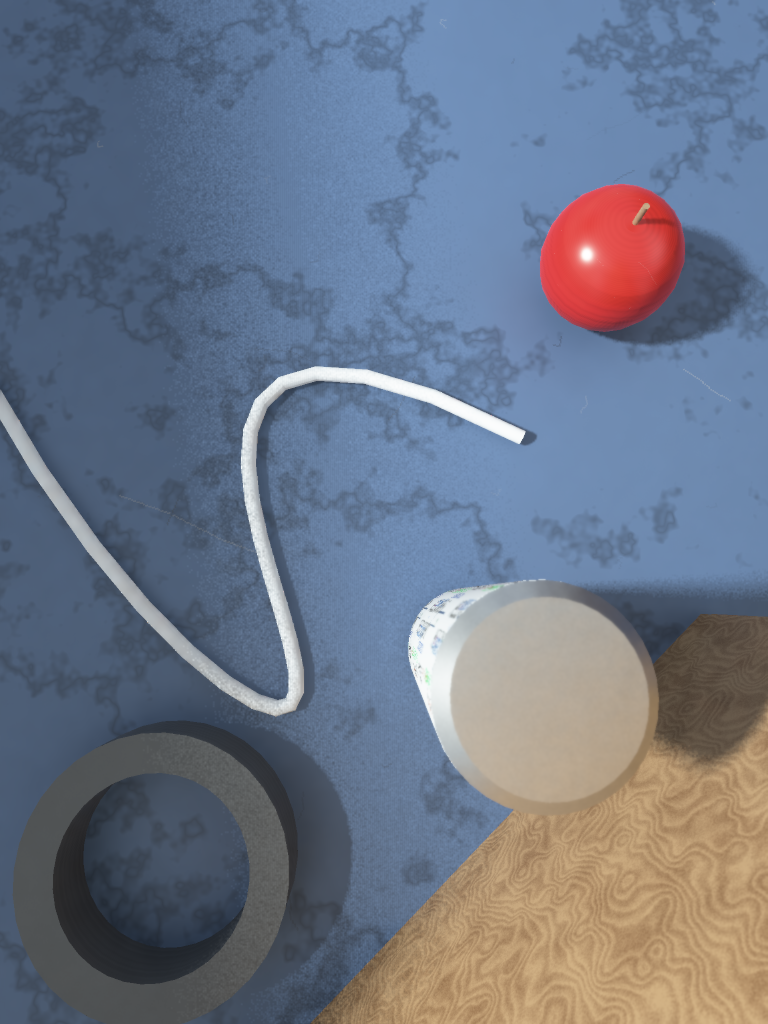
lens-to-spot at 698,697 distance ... 22 cm
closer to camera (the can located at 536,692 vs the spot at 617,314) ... The can located at 536,692
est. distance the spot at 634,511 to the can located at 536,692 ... 17 cm
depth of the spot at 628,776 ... 14 cm
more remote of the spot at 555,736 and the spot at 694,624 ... The spot at 694,624
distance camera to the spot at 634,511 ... 28 cm
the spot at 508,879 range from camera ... 22 cm
